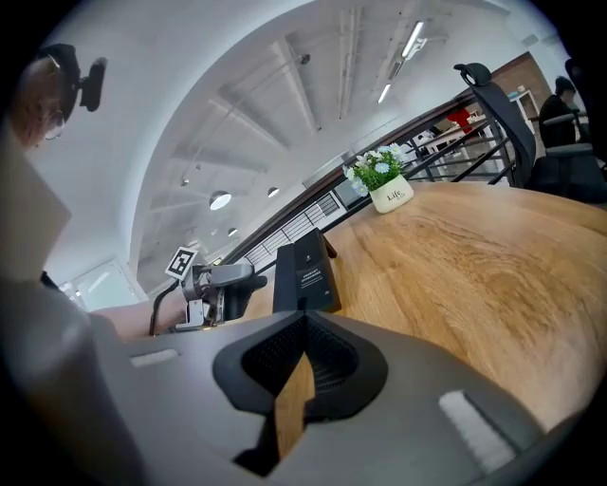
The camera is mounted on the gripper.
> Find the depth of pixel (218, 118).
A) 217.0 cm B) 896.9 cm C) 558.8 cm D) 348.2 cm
A
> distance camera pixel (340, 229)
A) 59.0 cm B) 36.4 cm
A
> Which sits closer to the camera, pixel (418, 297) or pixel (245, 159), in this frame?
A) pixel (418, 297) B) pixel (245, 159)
A
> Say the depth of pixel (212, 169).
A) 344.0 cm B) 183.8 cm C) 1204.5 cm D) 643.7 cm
A
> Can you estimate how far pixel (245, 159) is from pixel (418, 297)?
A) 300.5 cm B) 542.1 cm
B
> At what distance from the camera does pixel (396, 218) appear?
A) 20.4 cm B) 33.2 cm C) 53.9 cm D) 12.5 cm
B
